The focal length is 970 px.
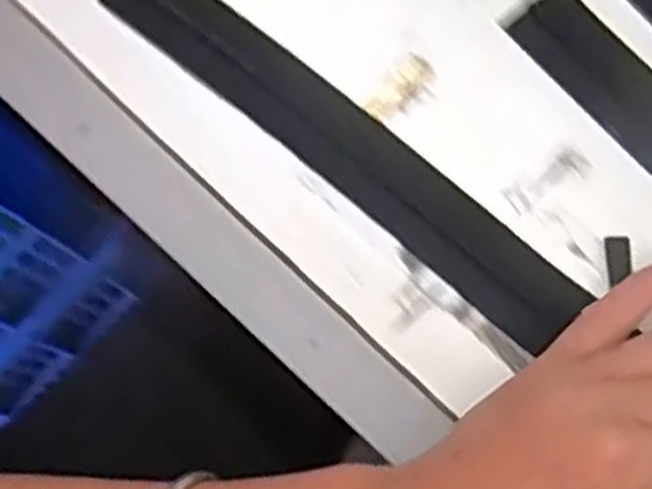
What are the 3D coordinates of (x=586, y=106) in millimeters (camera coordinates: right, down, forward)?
(101, -54, 368)

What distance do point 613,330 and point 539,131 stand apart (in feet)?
0.29

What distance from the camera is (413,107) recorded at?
37.9cm

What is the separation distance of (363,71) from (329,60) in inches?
0.58

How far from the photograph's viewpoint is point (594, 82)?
0.37m

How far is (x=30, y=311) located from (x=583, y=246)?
59.6cm

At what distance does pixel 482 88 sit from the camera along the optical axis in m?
0.38

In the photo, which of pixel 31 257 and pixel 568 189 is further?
pixel 31 257

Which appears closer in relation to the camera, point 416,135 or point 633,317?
point 633,317

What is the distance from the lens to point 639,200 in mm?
352

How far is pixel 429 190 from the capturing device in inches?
14.40

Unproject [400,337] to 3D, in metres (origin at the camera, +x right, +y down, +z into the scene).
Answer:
(0.027, 0.034, 0.356)

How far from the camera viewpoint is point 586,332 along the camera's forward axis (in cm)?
32.3

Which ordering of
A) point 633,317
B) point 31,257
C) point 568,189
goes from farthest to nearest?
point 31,257
point 568,189
point 633,317

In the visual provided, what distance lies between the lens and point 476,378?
0.34 meters

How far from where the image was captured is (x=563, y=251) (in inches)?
13.90

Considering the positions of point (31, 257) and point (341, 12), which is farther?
point (31, 257)

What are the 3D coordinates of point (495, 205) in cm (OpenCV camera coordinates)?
(6.4, -1.5, 36.1)

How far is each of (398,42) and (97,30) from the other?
0.12 metres

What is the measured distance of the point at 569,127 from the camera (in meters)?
0.37

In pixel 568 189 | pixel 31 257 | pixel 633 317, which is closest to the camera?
pixel 633 317

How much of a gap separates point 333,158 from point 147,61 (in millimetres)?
89

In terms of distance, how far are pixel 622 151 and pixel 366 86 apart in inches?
4.06
